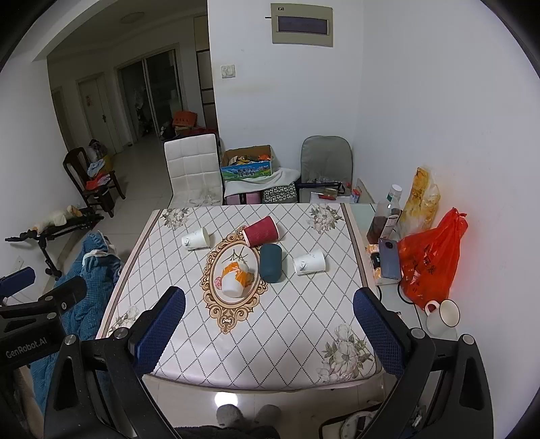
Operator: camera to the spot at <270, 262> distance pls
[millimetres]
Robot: 597 millimetres
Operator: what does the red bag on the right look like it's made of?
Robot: It looks like thin plastic.
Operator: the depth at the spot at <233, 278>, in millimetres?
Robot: 550 millimetres
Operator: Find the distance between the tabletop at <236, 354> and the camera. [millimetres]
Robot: 456 millimetres
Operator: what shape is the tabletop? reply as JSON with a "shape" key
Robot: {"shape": "rectangular"}
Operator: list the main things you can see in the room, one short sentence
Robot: There's a table with a patterned cover and a few small items on it, some chairs, a cardboard box, a bottle, plastic bags, a white mug and black robot gripper parts.
